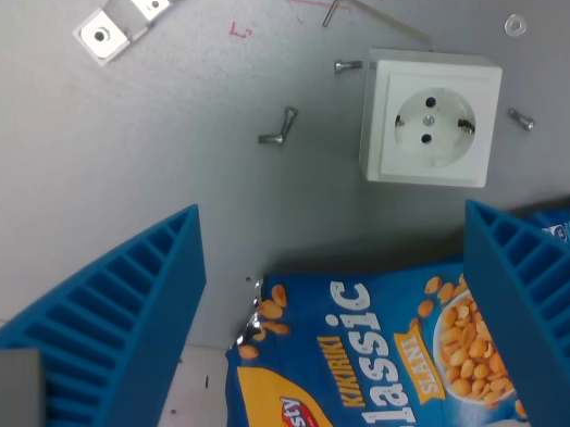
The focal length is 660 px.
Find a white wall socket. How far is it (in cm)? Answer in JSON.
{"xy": [426, 98], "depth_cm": 34.4}
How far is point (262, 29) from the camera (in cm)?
35.9
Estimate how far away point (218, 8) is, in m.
0.35
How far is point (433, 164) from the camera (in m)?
0.35
